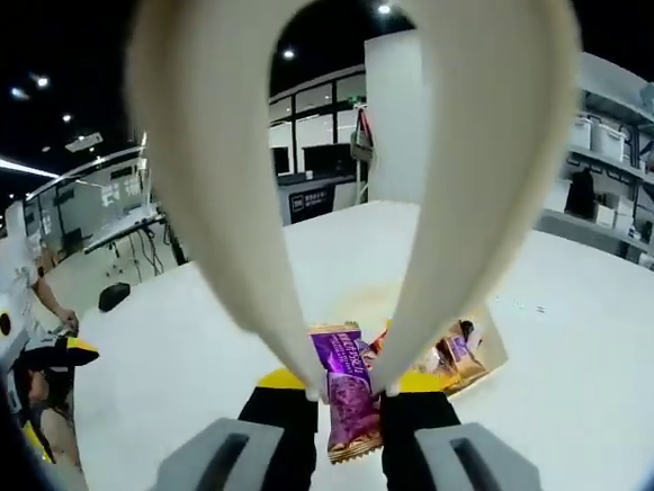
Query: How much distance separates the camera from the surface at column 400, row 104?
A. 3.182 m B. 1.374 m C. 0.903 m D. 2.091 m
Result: D
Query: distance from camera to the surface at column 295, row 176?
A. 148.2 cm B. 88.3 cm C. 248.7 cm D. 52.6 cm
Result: C
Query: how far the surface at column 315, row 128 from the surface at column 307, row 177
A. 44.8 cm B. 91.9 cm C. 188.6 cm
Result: C
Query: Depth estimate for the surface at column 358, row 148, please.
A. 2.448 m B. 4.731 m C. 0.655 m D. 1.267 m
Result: A
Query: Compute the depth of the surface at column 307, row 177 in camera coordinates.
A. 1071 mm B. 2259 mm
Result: B
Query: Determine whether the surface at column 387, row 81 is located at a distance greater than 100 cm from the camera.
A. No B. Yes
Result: B
